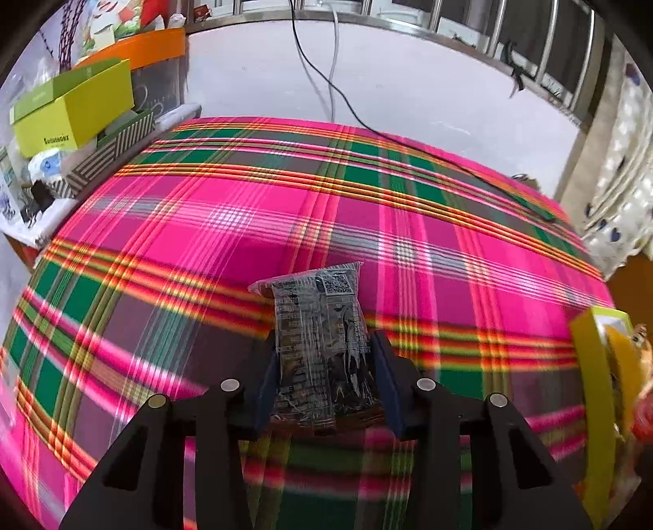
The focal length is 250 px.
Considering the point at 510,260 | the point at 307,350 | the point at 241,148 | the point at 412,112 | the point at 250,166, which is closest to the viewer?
the point at 307,350

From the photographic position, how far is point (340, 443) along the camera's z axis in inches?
3.96

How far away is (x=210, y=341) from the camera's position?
124 millimetres

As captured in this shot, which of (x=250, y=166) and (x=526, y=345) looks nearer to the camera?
(x=526, y=345)

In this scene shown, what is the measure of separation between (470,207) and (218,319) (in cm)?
27.1

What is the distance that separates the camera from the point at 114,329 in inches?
4.55

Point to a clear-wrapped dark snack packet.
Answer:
(322,338)

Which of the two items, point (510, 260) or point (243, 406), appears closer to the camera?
point (243, 406)

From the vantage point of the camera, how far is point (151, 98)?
33.8 centimetres

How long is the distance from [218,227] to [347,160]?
16.8 centimetres

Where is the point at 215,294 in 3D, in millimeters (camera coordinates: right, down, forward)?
(-67, 12, 143)

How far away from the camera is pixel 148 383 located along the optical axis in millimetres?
102

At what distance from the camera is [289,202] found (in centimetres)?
20.4

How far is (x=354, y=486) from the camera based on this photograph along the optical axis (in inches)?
3.40

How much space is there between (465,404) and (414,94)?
22.20 inches

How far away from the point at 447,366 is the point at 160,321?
0.569ft

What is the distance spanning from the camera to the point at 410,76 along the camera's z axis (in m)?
0.379

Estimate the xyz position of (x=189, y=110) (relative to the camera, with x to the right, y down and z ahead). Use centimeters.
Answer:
(-32.1, -39.0, 44.1)

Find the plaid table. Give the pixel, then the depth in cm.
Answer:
[285, 212], 19.5 cm
